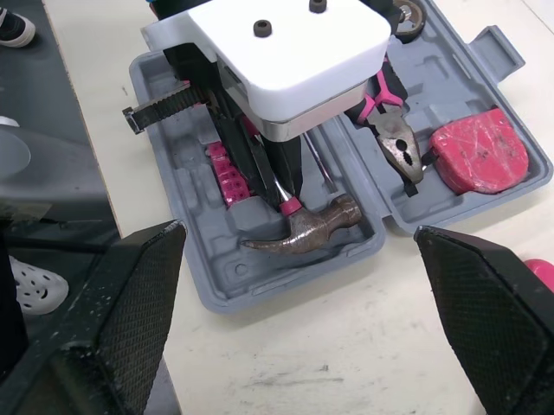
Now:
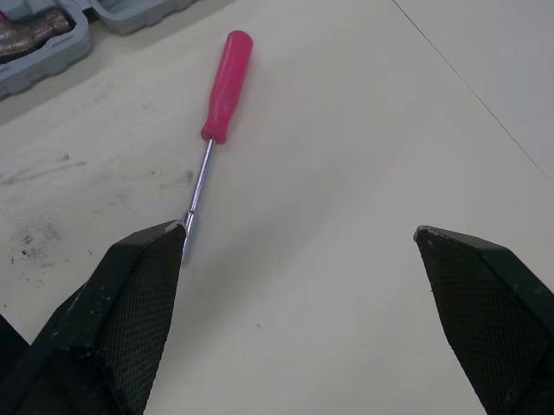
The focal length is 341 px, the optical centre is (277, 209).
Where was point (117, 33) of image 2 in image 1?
[396, 232]
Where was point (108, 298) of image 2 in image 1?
on the gripper
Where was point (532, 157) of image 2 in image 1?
out of view
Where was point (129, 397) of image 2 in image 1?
on the gripper
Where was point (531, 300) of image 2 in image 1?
on the gripper
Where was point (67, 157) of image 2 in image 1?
[326, 368]
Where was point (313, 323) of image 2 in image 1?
out of view
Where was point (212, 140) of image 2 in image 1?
hidden
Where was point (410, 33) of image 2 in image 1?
out of view
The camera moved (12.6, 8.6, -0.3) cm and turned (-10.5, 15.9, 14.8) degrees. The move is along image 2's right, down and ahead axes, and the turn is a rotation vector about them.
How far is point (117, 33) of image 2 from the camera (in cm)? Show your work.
Match in image 1: (396, 232)
Lens distortion: small
Corrected for the turn = (396, 232) rotated by (10.5, -15.9, -14.8) degrees = (292, 152)
Disparity in x = 292 - 117 = 175 px
Pixels from centre = 292 - 277 = 15 px
Depth = (focal length · move right - pixels from centre · move ahead) / disparity = (341 · 12.6 - 15 · (-0.3)) / 175 = (4296.6 - (-4.5)) / 175 = 4301.1 / 175 = 24.6 cm
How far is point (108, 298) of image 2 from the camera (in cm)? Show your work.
Match in image 1: it moves with the camera, so can't triangulate
Estimated depth ≈ 5.9 cm
